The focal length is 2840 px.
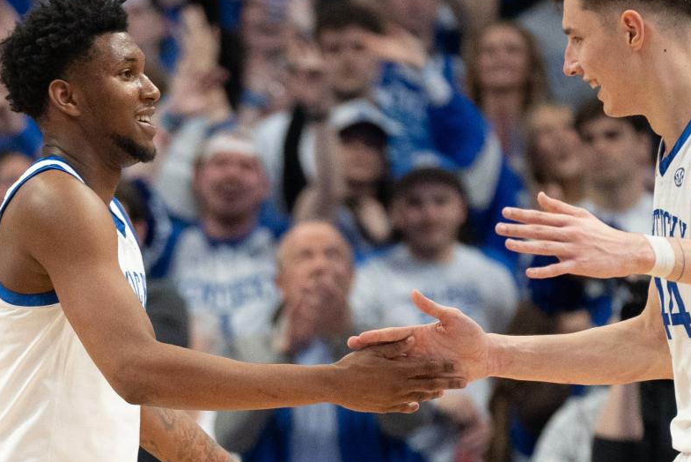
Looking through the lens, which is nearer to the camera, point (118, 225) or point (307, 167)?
point (118, 225)

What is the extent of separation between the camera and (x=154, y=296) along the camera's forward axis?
11.9 meters

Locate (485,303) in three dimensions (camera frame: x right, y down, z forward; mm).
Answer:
(709, 368, 14351)

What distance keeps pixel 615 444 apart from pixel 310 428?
1708 millimetres

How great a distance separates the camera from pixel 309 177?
15576mm

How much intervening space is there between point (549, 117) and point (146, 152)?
898 centimetres

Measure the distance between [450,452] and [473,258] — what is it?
6.63 feet

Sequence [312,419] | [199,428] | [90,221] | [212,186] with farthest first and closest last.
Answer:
[212,186]
[312,419]
[199,428]
[90,221]

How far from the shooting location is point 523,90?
53.4 ft

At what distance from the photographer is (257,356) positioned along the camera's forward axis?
12.3 meters

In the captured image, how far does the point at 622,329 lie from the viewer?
764 cm

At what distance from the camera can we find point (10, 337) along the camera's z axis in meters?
6.28

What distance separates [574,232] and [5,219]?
4.23 feet

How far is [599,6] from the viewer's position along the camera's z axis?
6.89 m

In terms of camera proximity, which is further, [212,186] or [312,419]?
[212,186]

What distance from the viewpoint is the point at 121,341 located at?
6032 millimetres

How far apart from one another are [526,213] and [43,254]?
1.05 m

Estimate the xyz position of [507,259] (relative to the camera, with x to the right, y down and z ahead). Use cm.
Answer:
(86, 15, 1512)

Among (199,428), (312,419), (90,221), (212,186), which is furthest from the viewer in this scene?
(212,186)

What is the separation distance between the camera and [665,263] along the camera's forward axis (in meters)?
5.83

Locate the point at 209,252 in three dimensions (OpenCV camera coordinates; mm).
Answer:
(-720, 115, 15085)

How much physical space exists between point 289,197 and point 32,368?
956 centimetres

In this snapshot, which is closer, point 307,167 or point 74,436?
point 74,436
